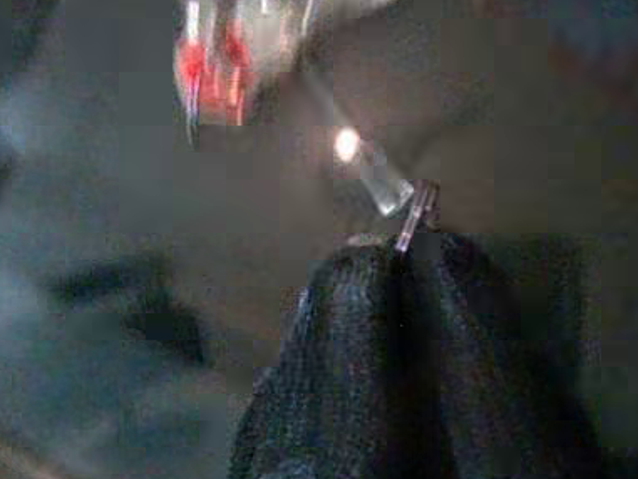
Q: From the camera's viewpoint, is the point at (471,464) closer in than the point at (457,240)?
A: yes
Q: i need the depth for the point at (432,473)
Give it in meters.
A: ~0.065 m
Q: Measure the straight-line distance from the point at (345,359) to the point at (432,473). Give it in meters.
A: ~0.013 m
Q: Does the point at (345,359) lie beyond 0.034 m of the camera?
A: yes
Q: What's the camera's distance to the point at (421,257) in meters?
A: ~0.084 m
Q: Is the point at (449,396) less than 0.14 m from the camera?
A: yes
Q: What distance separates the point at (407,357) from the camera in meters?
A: ~0.075 m
